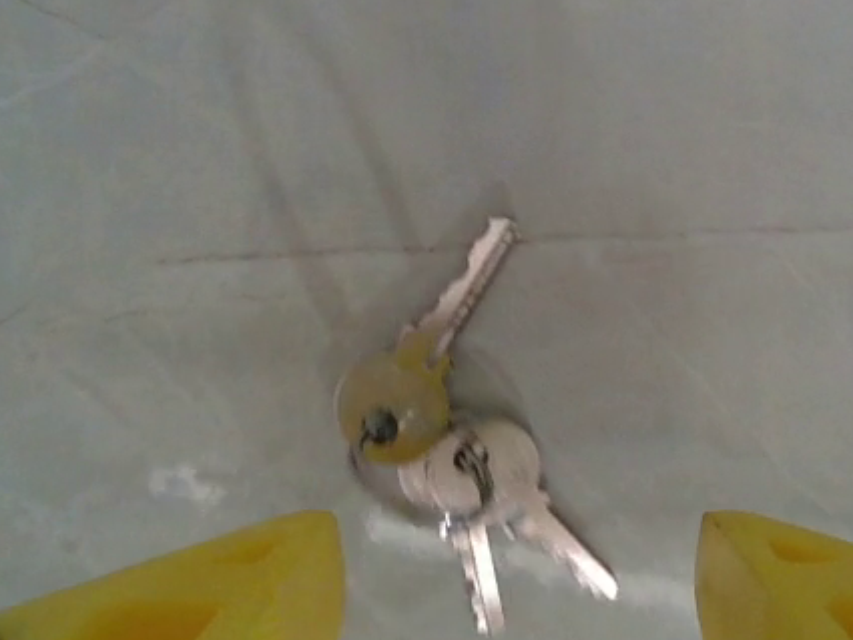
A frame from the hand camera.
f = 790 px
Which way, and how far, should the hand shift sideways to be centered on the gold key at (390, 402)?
Left: 18 mm
